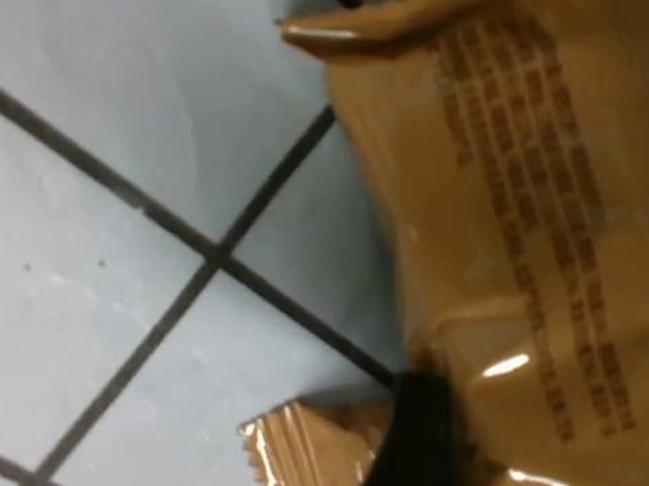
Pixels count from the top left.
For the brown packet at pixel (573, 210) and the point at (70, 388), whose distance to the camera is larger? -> The point at (70, 388).
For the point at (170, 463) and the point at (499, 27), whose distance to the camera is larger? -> The point at (170, 463).
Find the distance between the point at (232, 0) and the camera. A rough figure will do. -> About 0.13 m.
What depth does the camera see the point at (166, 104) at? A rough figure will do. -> About 0.13 m.
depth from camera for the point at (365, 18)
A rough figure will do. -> About 0.12 m.
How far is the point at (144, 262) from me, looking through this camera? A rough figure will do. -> About 0.13 m.
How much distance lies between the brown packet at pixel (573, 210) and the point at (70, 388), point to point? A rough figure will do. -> About 0.08 m.
